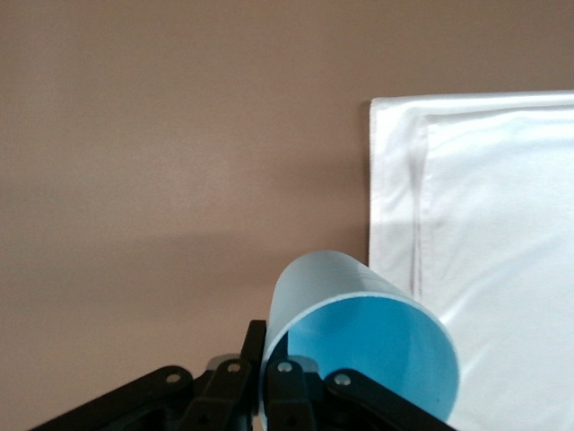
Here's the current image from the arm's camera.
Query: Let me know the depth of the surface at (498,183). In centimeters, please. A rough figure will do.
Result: roughly 31 centimeters
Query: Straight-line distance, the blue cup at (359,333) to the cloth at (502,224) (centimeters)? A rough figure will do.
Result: roughly 20 centimeters
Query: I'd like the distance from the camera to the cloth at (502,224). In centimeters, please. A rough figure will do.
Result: roughly 31 centimeters
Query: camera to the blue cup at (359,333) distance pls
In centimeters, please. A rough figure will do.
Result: roughly 20 centimeters
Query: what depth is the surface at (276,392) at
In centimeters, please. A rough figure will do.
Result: roughly 10 centimeters
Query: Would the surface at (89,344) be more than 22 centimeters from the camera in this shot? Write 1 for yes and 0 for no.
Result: 1
